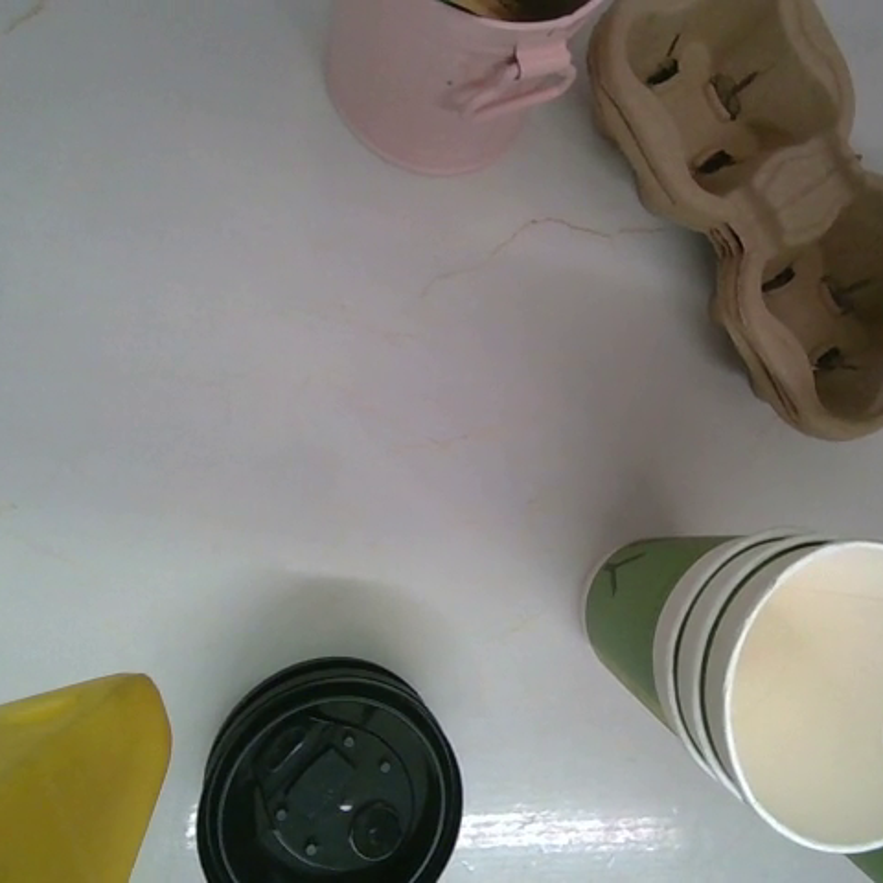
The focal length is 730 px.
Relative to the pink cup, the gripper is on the right.
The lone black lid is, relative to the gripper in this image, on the left.
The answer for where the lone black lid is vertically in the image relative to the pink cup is down.
